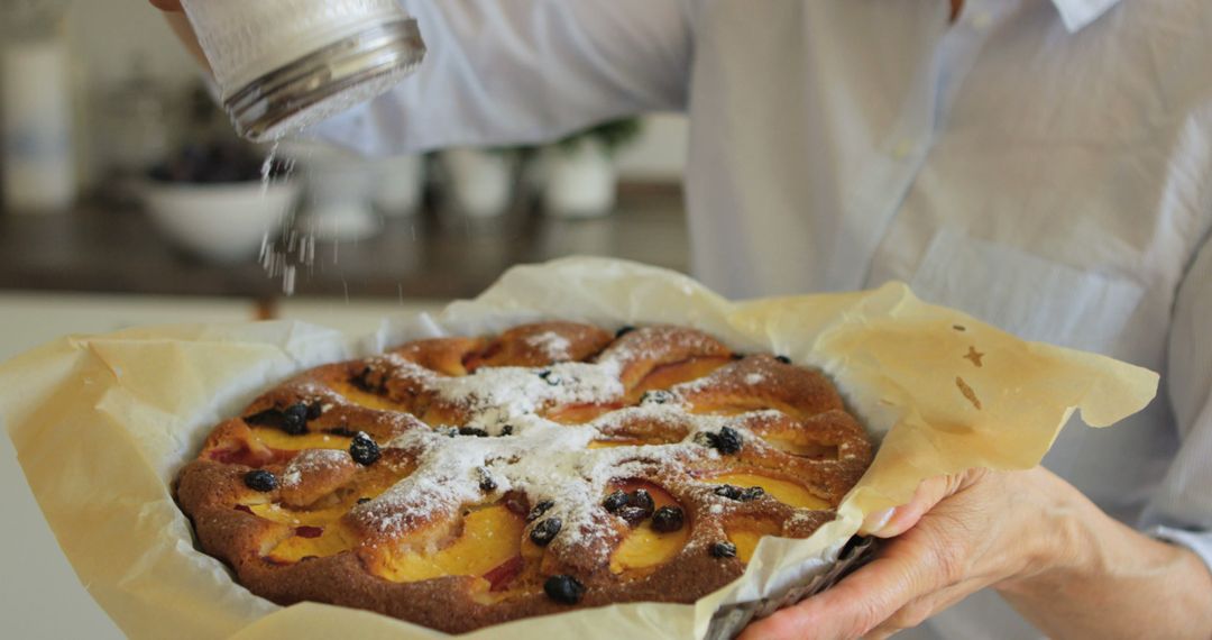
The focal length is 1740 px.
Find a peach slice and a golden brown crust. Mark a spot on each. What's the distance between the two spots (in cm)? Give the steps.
Peach slice: pixel (465, 550), depth ~ 61.9 cm
Golden brown crust: pixel (433, 506), depth ~ 62.1 cm
Offset in the image plane ~ 1.9 cm
Depth offset = 62.1 - 61.9 = 0.2 cm
Total distance = sqrt(offset in the image plane**2 + depth offset**2) = sqrt(1.9**2 + 0.2**2) = 1.9 cm
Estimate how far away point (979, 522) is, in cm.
63.8
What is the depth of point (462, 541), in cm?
62.2
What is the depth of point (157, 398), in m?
0.673
